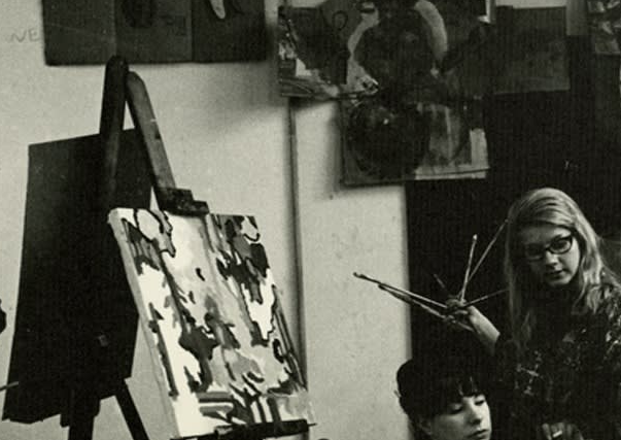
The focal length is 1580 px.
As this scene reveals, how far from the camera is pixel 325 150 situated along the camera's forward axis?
14.0ft

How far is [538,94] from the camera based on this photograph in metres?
4.21

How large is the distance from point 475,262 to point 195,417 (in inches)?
42.5

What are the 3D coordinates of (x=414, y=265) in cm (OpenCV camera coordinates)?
(28, 12, 427)

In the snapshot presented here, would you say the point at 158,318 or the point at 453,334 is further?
the point at 453,334

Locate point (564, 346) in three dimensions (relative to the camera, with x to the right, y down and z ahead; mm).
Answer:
(691, 344, 4282)

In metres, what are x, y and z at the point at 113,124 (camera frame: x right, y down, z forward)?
(-0.47, -0.23, 3.78)

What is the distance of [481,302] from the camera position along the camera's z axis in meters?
4.28

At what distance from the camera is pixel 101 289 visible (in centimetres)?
384

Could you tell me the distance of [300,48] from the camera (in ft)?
13.8

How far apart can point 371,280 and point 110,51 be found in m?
0.93

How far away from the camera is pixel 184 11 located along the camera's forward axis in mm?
4200

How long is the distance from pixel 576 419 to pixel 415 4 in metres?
1.20

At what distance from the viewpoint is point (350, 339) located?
4265mm

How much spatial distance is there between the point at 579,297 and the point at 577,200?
0.88 ft

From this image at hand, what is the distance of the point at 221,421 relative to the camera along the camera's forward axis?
11.7ft

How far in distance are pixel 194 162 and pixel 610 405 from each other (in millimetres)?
1298

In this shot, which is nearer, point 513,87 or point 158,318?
point 158,318

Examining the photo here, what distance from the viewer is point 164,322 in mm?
3553

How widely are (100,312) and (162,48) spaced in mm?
769

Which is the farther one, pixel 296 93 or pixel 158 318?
pixel 296 93
